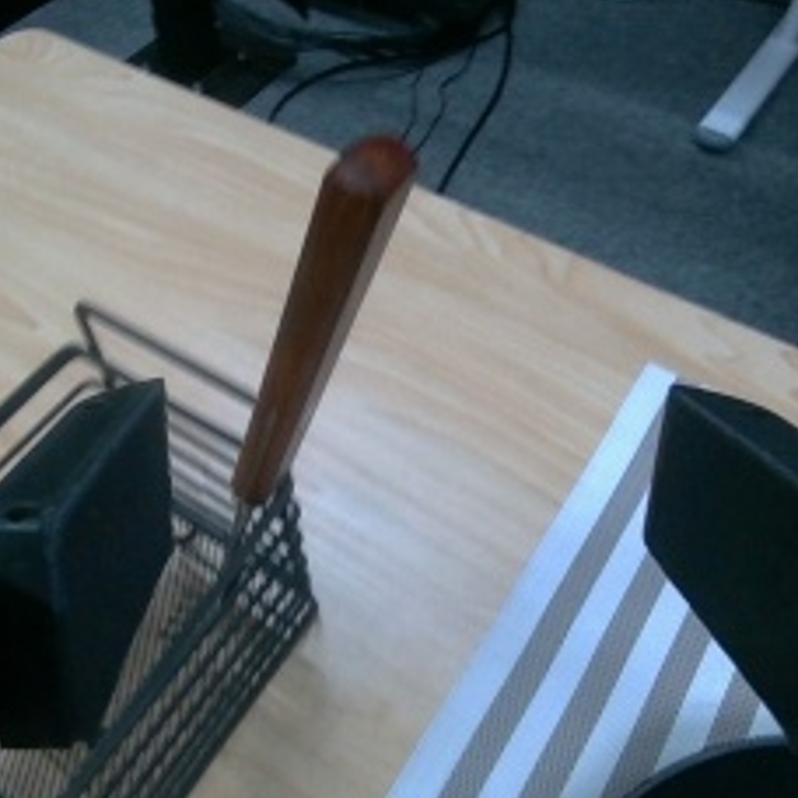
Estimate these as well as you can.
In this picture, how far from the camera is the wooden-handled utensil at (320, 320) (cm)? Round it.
Around 13 centimetres.

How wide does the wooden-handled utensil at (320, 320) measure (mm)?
roughly 13 millimetres

